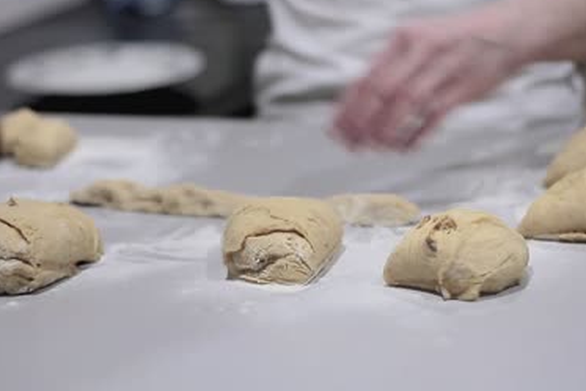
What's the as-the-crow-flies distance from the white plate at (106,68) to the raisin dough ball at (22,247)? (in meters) 0.825
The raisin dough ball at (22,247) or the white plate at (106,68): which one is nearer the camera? raisin dough ball
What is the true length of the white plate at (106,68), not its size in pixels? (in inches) 9.5
